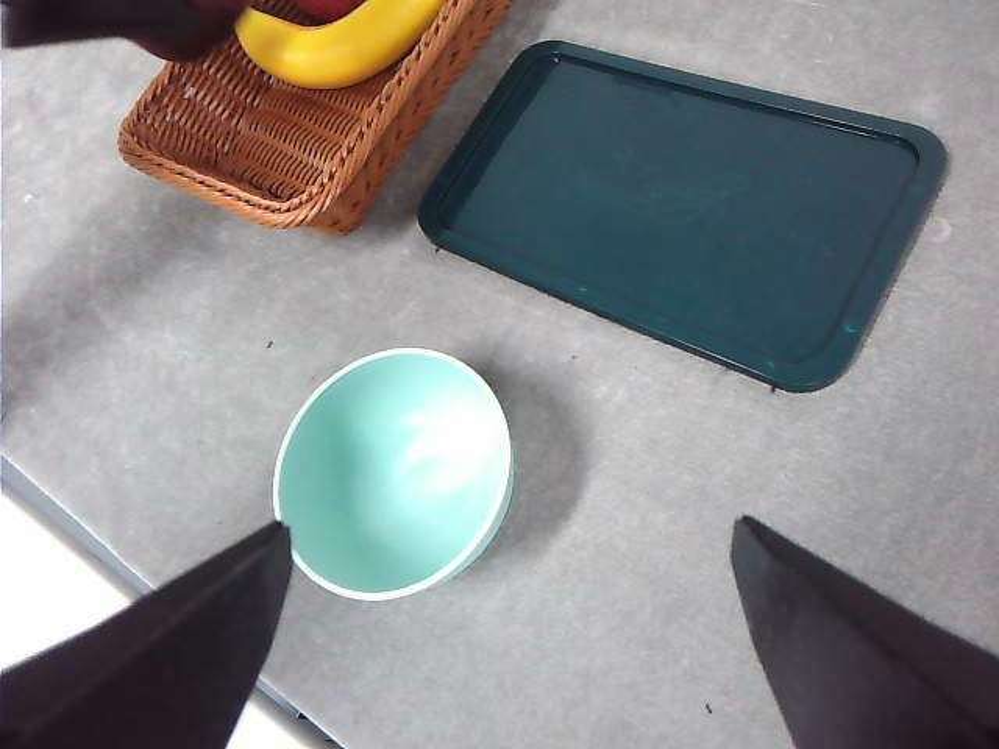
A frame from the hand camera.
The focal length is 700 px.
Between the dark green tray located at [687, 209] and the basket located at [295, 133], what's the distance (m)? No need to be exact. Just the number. 0.28
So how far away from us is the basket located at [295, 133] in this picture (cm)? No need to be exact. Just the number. 50
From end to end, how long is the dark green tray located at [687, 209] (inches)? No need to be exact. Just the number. 11
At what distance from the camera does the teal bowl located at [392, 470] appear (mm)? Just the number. 390
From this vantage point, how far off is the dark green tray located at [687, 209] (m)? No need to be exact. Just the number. 0.40
